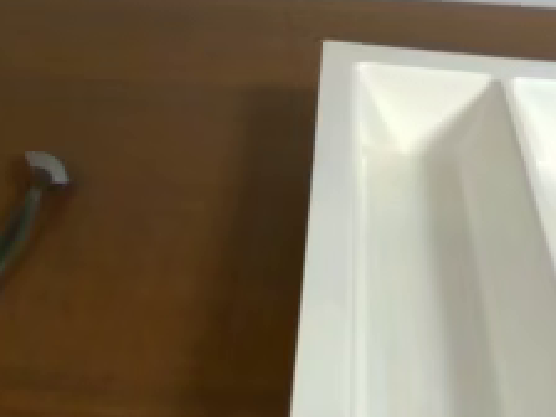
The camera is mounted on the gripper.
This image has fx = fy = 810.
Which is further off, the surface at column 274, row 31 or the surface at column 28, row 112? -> the surface at column 274, row 31
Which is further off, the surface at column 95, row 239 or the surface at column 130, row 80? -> the surface at column 130, row 80
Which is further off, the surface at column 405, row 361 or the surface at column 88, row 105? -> the surface at column 88, row 105
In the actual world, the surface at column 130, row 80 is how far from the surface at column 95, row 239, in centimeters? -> approximately 15.0cm
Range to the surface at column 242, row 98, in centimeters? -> approximately 48.0cm
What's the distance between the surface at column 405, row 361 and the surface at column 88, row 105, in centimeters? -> approximately 24.1cm
